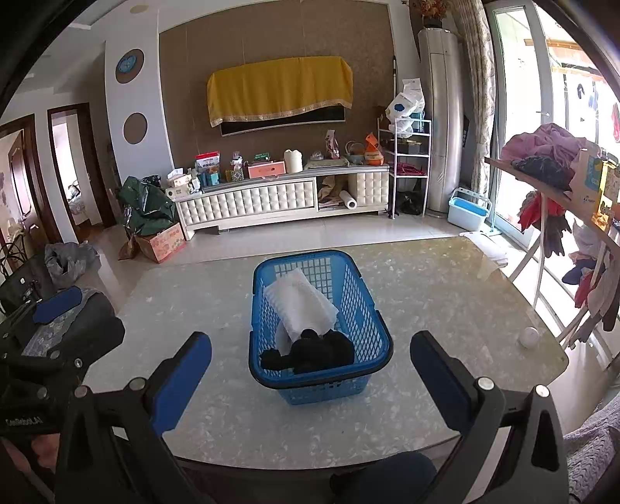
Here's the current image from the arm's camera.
How far back from the lens is the spot at pixel (451, 282)?

0.51 m

Give the depth of the spot at pixel (340, 430) relative to the camera.

0.27 m

The spot at pixel (347, 249) — depth?

0.66 m

depth of the spot at pixel (422, 144)

1.52 m

How far apart are the spot at pixel (434, 204) and the spot at pixel (422, 144) in real space, point to point?

0.54 m

